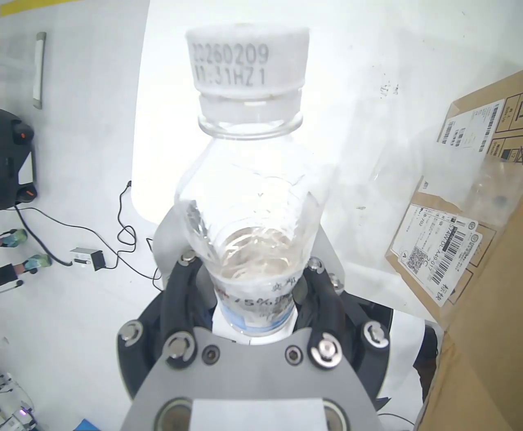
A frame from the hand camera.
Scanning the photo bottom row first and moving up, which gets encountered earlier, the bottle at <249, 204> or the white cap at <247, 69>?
The bottle
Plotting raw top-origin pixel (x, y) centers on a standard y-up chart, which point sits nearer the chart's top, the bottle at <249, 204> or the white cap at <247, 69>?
The bottle
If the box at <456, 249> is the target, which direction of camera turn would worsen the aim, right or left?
Left
